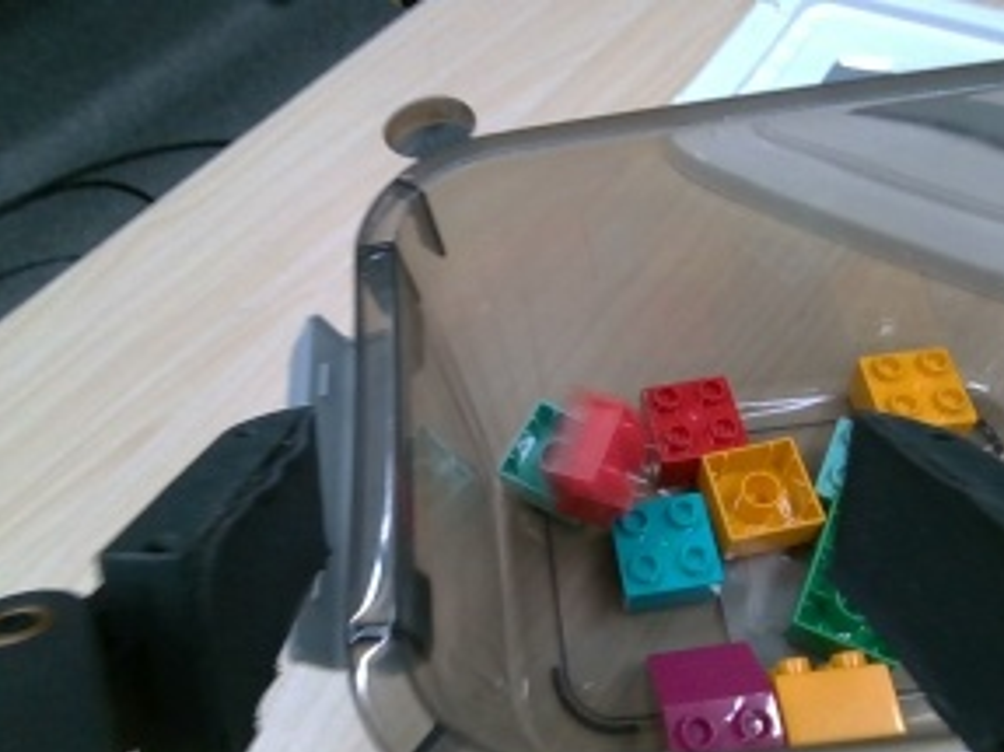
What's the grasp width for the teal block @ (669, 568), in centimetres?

I'd estimate 3.1 cm.

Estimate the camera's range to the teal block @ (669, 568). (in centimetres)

Approximately 24.7 cm.

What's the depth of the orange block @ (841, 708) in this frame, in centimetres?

20.8 cm from the camera.

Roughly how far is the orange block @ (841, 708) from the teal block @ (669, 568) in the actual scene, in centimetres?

Roughly 6.4 cm in a straight line.

